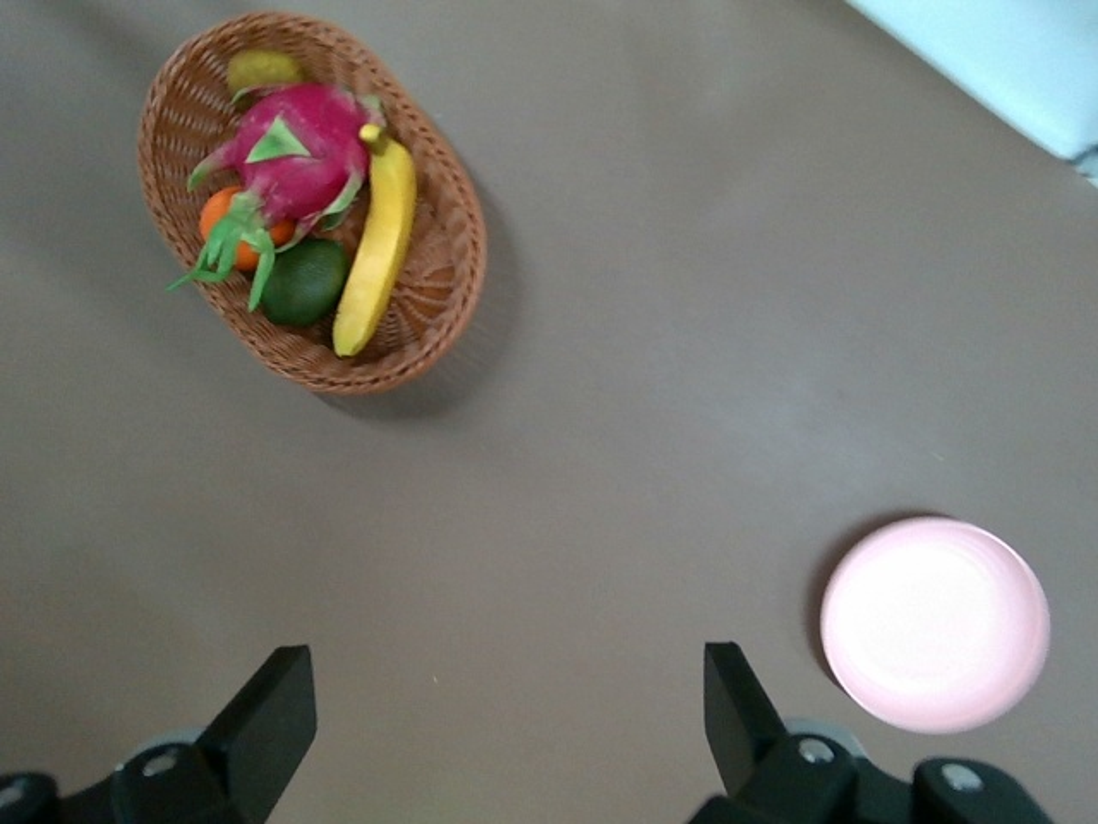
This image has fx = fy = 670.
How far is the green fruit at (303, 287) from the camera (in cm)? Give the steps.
True span ≈ 8.1 cm
Edges: (289, 325), (323, 239)
Span in the image = √((323 - 289)² + (325 - 239)²) = 92 px
Distance from the camera = focal length × true span / span in the image = 670 × 8.1 / 92 = 59.0 cm
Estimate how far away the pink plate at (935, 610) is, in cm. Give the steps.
True span ≈ 20.3 cm
Edges: (822, 625), (1049, 625)
Span in the image = 1049 - 822 = 227 px
Distance from the camera = focal length × true span / span in the image = 670 × 20.3 / 227 = 59.9 cm
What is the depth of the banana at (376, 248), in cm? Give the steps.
True span ≈ 17.7 cm
Edges: (363, 347), (392, 138)
Span in the image = √((392 - 363)² + (347 - 138)²) = 211 px
Distance from the camera = focal length × true span / span in the image = 670 × 17.7 / 211 = 56.2 cm
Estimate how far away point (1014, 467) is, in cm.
61.3
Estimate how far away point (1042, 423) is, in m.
0.609
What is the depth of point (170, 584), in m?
0.674
